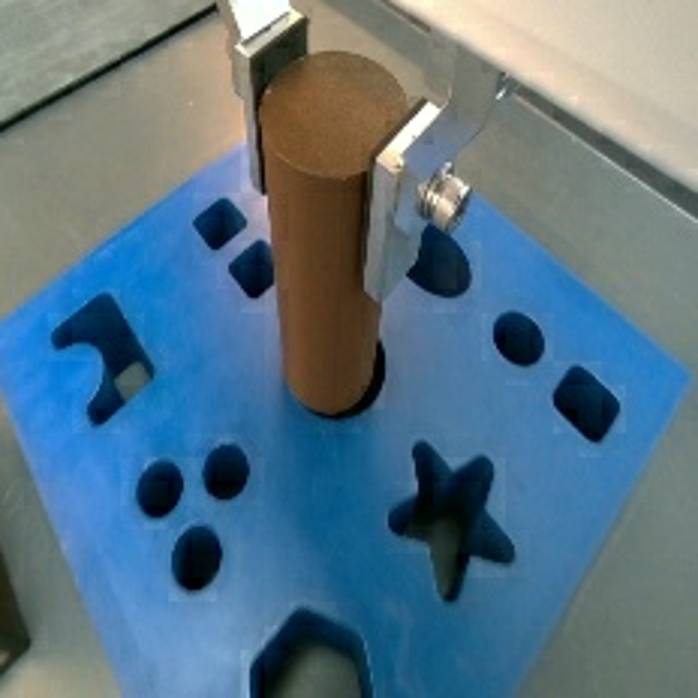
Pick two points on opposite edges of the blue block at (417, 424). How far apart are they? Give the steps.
Physical size: about 26.9 cm
Endpoints: (16, 424), (666, 424)
Apparent size = 666 - 16 = 650 px
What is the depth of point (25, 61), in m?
0.37
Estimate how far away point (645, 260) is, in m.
0.29
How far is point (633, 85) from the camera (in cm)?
6.1
